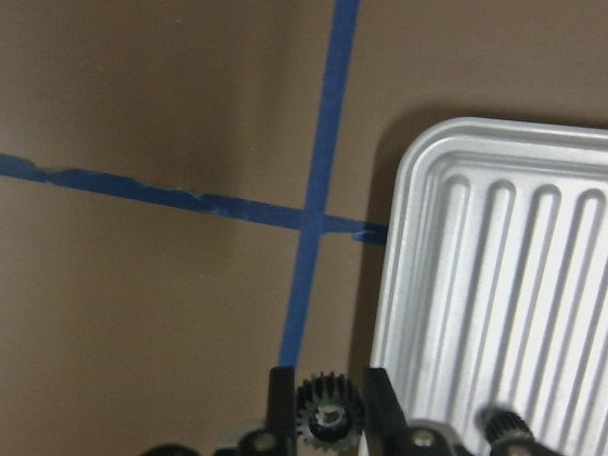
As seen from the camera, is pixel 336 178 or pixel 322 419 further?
pixel 336 178

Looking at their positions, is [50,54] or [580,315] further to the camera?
[580,315]

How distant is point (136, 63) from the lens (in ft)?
0.711

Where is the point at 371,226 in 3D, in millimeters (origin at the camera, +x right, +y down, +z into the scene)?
(31, -1, 235)

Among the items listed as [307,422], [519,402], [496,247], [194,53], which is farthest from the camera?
[519,402]

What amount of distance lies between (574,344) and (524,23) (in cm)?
15.2

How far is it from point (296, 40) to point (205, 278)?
0.117 m

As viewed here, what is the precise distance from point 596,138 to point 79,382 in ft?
0.894

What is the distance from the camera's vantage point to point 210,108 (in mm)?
222

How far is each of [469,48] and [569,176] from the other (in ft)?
0.238

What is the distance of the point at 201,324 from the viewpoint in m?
0.250

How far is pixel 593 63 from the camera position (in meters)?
0.214

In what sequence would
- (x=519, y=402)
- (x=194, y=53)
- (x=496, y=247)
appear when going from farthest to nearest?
(x=519, y=402) → (x=496, y=247) → (x=194, y=53)

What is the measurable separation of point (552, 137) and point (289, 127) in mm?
113

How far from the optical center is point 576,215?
0.757 feet

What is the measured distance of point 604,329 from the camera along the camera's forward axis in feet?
0.805

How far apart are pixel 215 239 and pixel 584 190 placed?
0.555ft

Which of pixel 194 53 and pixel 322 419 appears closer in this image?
pixel 322 419

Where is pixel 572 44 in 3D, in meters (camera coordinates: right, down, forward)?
(0.113, -0.077, 0.212)

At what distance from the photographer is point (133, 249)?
0.240 meters

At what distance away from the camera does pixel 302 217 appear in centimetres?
23.4

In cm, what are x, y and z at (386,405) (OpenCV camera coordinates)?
(2.2, 4.7, 13.4)

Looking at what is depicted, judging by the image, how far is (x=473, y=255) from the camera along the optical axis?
0.236 meters
